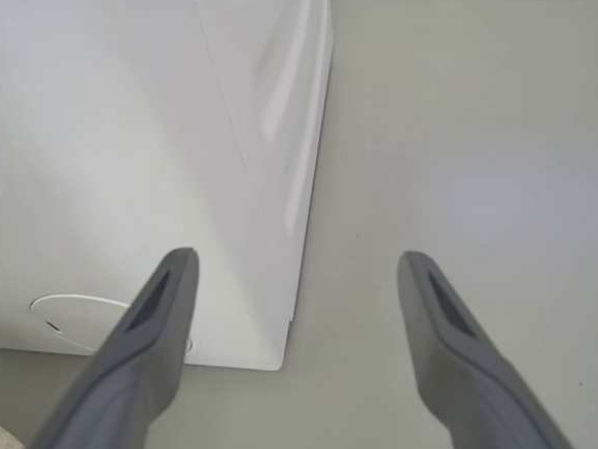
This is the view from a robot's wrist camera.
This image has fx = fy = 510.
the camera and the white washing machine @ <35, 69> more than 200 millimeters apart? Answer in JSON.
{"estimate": false}

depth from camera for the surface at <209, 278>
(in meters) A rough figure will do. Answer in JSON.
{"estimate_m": 0.25}

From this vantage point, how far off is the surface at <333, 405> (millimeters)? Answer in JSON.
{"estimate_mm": 356}

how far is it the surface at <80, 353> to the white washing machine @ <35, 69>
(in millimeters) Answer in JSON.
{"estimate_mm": 288}

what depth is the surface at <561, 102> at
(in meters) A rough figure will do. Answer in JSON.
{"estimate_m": 0.49}

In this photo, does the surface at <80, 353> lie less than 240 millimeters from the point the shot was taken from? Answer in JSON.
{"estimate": false}

